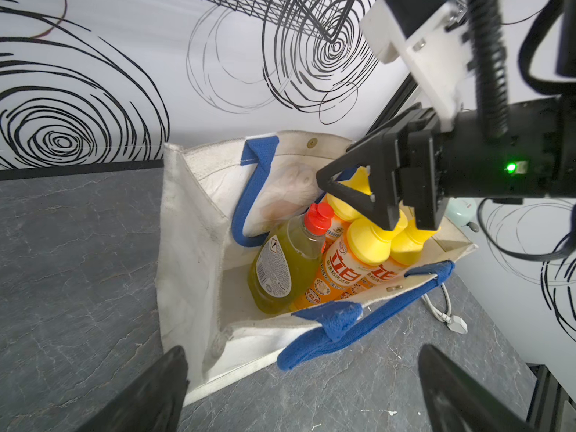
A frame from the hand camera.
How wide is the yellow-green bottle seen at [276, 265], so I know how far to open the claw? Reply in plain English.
Approximately 80mm.

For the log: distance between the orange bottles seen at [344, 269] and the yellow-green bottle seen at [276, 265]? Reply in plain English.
It comes to 91mm.

